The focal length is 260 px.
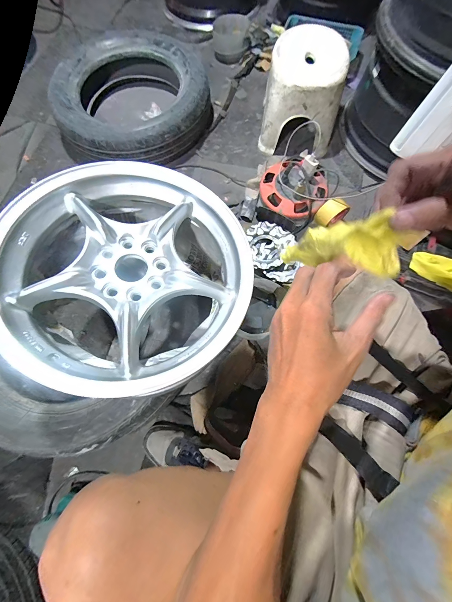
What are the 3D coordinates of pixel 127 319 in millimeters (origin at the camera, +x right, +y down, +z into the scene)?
(-150, 28, 394)

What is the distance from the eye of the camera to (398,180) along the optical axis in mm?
223

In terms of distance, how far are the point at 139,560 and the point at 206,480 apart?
0.304 feet

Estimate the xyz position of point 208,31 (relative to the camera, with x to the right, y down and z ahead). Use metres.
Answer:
(-0.068, -1.062, 1.021)

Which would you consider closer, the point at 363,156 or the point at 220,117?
the point at 363,156

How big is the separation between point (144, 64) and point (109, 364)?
106.6 cm

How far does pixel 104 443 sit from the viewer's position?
1.692 feet

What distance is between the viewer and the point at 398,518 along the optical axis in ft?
0.67

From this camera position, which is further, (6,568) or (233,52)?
(233,52)

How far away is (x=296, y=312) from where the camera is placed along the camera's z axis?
0.23 m

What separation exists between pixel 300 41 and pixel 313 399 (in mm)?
988

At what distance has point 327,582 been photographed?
0.798ft

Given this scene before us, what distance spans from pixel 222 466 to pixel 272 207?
0.67 meters

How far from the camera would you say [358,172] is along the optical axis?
888 millimetres

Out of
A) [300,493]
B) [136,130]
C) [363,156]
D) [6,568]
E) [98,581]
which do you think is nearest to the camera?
[98,581]

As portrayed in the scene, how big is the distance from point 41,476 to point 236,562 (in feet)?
2.27

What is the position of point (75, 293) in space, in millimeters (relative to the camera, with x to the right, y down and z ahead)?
(-231, -12, 398)

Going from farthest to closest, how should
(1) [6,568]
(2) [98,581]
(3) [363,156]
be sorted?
(3) [363,156] → (1) [6,568] → (2) [98,581]

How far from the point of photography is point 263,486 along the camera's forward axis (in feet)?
0.64

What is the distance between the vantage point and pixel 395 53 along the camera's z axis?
2.127ft

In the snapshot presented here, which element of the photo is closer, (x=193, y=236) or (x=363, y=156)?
(x=193, y=236)

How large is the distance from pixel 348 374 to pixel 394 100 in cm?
85.9

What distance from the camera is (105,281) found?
0.44m
